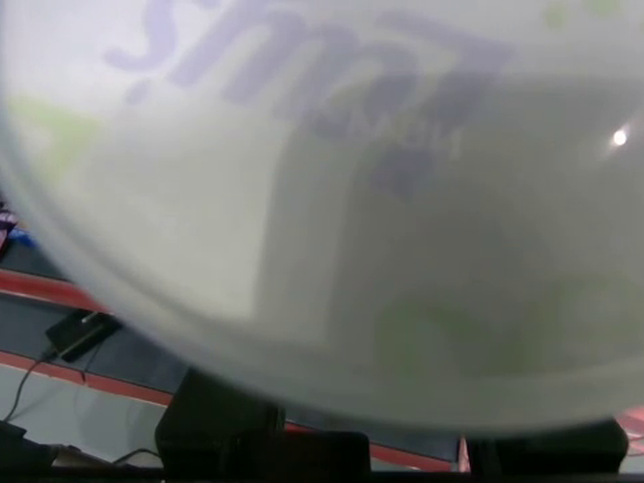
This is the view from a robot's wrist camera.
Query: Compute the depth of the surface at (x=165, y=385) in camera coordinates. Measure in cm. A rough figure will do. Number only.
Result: 102
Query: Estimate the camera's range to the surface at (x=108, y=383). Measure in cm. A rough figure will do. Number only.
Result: 105
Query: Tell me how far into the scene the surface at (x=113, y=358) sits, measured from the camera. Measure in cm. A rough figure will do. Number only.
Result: 107
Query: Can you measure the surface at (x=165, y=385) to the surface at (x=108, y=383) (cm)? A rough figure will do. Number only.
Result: 15
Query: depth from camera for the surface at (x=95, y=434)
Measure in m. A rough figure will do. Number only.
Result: 1.06
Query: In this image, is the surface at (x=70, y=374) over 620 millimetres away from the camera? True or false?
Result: true
